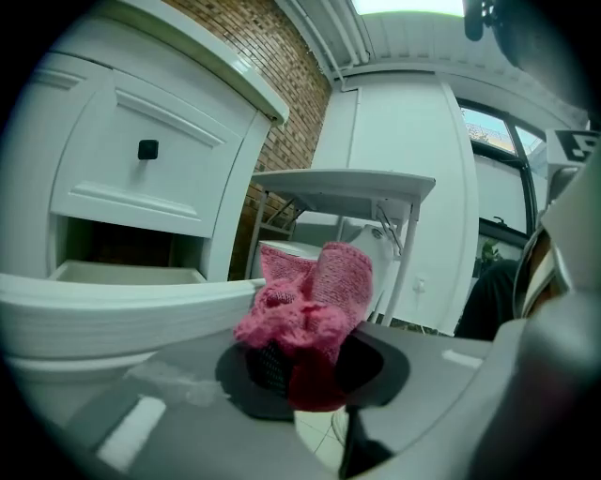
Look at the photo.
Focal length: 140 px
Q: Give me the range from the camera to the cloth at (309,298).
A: Close to 76 millimeters.
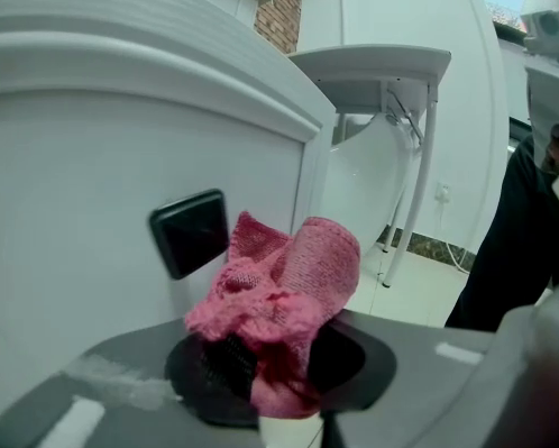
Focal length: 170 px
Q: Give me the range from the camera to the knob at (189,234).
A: Close to 56 millimeters.
